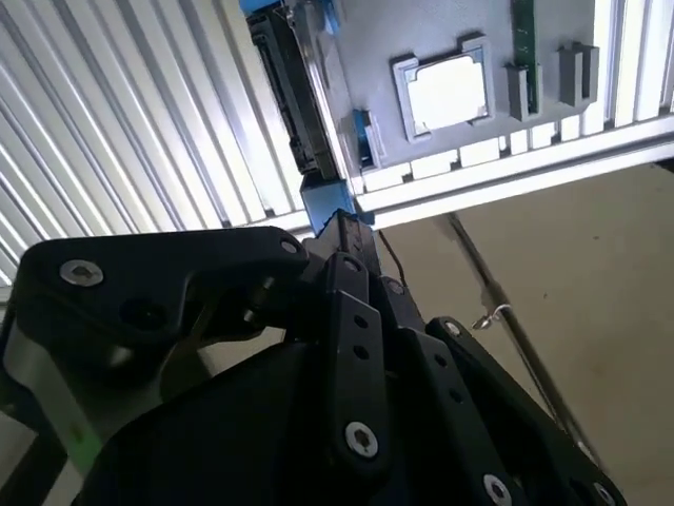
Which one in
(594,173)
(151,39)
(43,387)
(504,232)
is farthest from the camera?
(504,232)

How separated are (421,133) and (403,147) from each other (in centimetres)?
1.7

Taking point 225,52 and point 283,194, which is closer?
point 225,52

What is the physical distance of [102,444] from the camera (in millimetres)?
60

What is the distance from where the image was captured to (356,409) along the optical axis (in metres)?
0.070

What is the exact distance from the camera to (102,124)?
1.032 ft

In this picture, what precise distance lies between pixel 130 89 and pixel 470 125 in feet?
0.816

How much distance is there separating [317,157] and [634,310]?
1483 millimetres

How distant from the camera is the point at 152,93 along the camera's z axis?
0.302m

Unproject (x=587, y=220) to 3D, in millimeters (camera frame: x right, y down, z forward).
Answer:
(749, -89, 1229)

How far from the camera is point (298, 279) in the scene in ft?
0.360

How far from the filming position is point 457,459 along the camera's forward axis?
0.069m

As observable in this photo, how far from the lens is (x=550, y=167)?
13.06 inches

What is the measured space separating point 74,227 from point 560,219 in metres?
1.250

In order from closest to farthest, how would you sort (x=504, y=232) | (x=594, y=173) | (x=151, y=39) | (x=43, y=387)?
1. (x=43, y=387)
2. (x=151, y=39)
3. (x=594, y=173)
4. (x=504, y=232)

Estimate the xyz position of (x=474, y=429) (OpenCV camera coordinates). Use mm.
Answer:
(26, 33, 77)

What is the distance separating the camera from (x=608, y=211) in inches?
47.76

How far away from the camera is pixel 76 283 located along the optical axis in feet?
0.227

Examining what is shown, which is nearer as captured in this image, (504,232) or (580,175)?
(580,175)

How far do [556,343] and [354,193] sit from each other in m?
1.280

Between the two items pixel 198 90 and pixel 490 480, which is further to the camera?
pixel 198 90

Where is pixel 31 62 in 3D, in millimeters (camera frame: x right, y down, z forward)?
(-214, -133, 291)

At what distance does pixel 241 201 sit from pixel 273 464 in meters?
0.304
